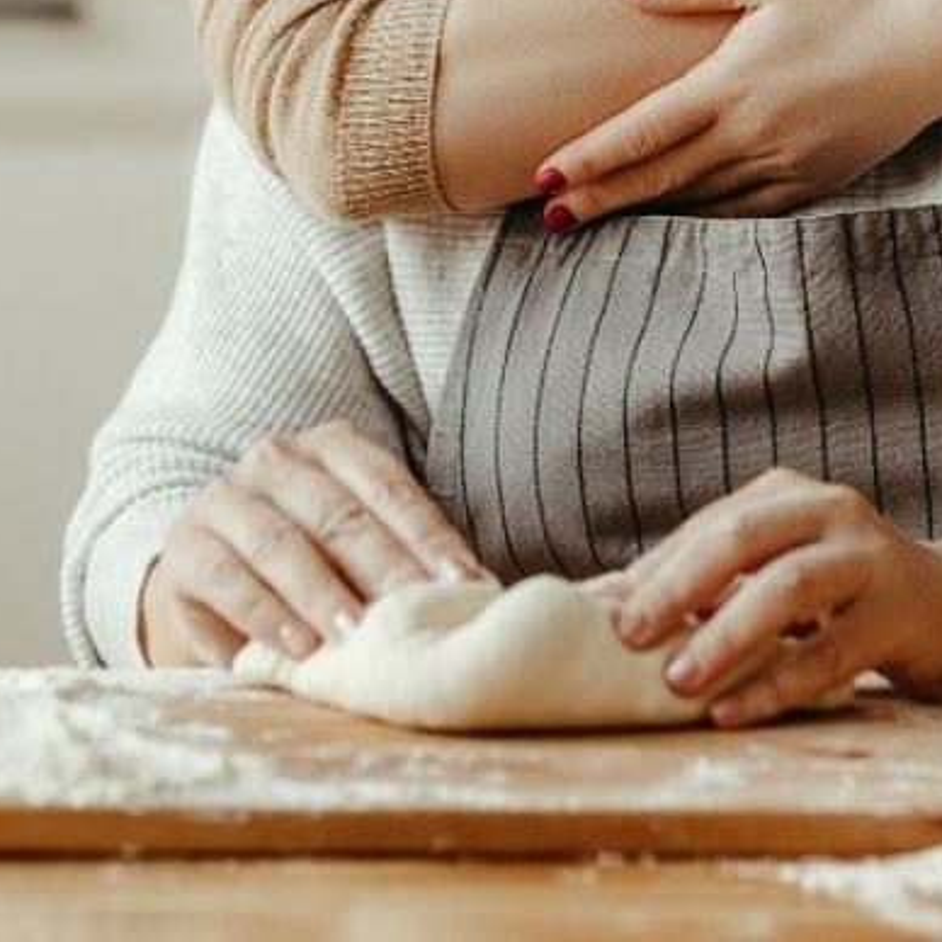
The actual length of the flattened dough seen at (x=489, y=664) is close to 0.21 m.
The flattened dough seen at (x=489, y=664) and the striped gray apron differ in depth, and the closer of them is the flattened dough.
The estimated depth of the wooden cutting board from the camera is 1.48 m.
